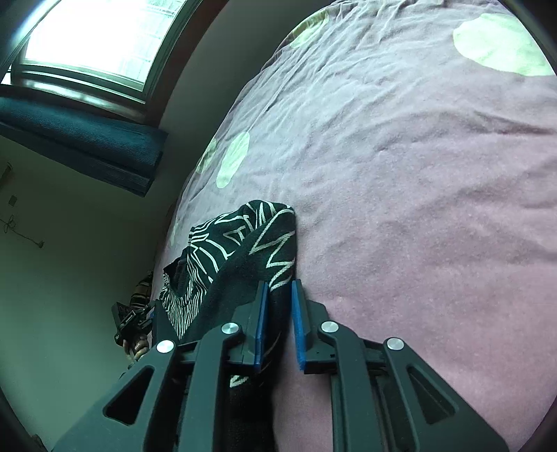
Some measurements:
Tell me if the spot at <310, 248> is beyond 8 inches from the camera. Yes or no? no
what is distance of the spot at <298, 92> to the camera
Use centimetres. about 22 centimetres
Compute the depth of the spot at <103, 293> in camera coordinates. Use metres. about 0.94 metres
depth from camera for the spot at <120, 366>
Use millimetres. about 829 millimetres
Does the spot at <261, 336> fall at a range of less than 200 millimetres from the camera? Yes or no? yes
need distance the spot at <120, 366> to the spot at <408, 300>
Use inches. about 59 inches
